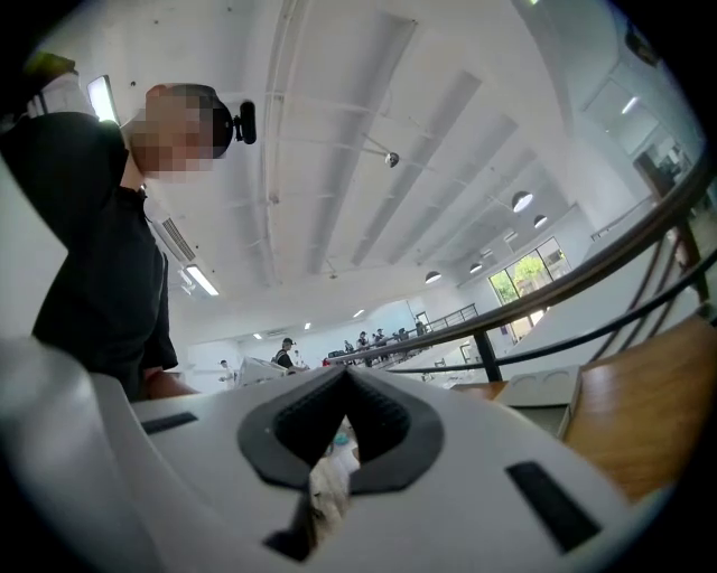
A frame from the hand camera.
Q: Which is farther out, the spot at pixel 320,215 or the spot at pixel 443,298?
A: The spot at pixel 443,298
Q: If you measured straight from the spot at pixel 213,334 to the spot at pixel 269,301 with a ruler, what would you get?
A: 1.85 m
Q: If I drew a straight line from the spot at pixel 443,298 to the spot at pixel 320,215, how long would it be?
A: 5.70 m
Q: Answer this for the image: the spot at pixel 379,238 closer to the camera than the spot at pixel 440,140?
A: Nope
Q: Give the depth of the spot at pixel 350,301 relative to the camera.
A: 5.26 m
